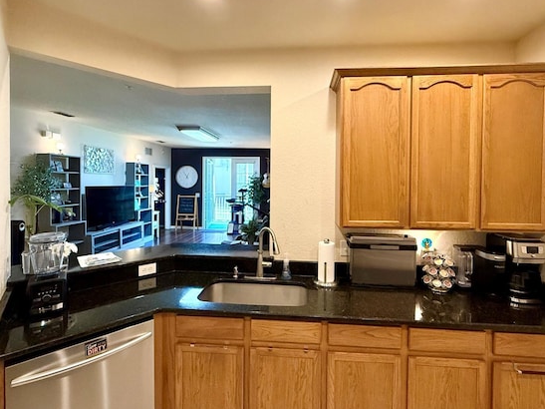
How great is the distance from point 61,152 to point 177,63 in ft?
13.1

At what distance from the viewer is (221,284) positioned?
218cm

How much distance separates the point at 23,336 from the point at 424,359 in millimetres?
1875

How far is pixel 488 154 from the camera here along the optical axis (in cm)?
172

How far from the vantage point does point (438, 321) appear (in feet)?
4.87

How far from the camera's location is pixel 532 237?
179 centimetres

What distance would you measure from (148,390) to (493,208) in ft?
7.19

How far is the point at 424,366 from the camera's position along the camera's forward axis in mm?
1499

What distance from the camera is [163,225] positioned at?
9.16 metres

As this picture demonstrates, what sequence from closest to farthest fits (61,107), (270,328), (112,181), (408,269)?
(270,328), (408,269), (61,107), (112,181)

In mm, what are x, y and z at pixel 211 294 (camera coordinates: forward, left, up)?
(2109, 417, -625)

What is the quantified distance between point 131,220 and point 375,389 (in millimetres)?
6793

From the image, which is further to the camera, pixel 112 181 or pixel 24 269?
pixel 112 181

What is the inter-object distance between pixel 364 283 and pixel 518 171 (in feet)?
3.76

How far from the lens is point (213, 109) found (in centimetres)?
418

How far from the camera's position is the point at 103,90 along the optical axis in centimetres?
347

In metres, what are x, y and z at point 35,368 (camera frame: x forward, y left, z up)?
(1.31, 0.99, -0.68)

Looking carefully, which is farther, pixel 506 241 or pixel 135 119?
pixel 135 119

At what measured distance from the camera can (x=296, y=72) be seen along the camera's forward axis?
7.19 ft

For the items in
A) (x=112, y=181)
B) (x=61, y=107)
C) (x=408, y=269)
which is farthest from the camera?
(x=112, y=181)

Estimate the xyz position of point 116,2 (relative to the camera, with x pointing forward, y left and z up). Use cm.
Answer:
(172, 87, 113)

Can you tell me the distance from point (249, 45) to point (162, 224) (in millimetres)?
7846
